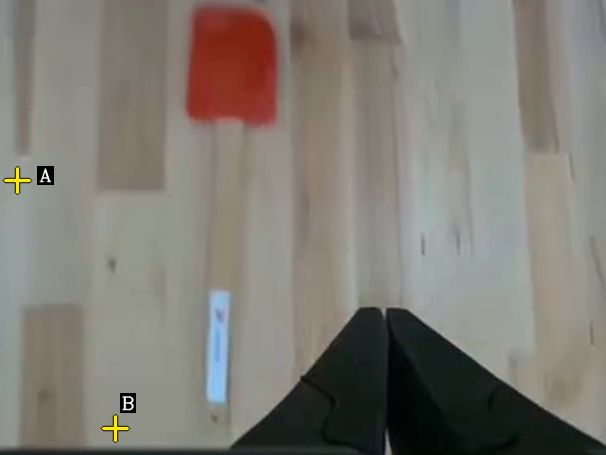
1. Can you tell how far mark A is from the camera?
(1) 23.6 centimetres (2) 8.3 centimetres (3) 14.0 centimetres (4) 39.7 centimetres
(4)
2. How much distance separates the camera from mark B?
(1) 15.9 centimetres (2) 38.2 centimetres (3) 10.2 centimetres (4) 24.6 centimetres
(2)
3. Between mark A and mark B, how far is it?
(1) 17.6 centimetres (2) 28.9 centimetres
(1)
